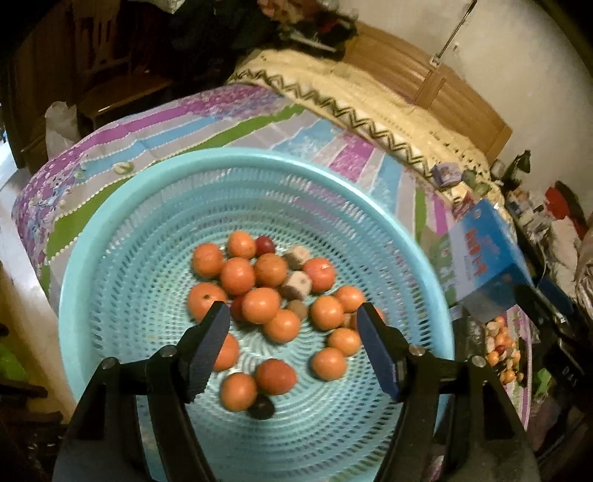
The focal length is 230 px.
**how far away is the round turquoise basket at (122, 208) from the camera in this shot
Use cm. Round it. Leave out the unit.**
15

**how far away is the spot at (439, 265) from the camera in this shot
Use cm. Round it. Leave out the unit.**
34

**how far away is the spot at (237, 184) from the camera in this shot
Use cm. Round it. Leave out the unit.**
25

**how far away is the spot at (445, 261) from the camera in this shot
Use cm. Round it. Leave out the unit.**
33

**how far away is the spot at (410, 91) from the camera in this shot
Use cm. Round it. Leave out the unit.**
121

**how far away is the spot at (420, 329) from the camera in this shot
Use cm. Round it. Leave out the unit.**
21

